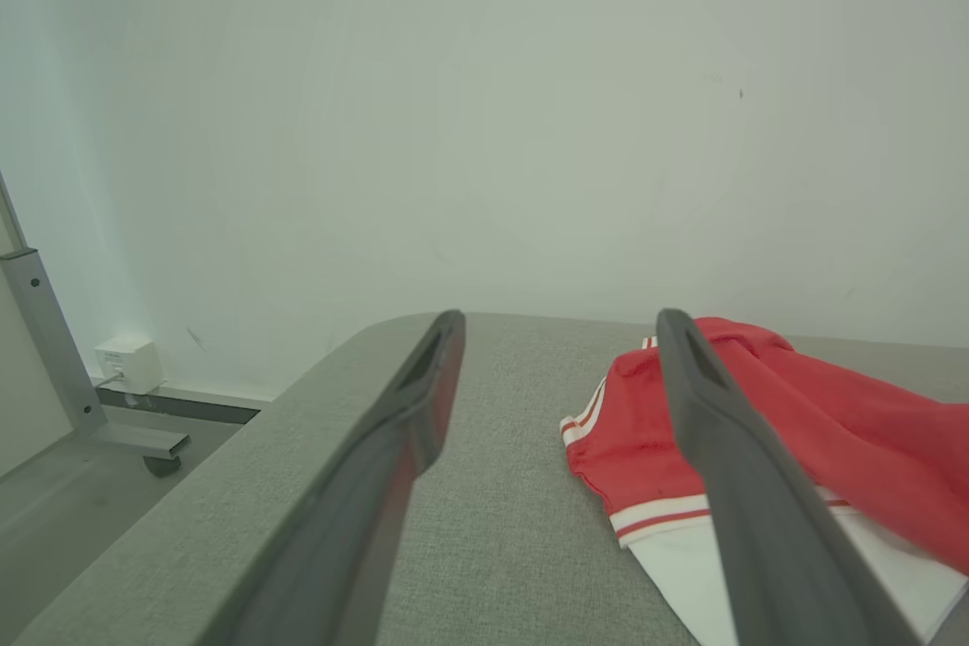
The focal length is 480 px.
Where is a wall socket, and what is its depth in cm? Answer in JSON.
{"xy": [128, 362], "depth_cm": 80.2}
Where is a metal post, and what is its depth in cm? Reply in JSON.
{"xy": [52, 350], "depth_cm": 66.7}
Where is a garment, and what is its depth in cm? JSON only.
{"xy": [910, 469], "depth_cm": 25.7}
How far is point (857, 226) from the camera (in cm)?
60.7
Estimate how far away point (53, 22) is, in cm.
65.4
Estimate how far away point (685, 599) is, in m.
0.229
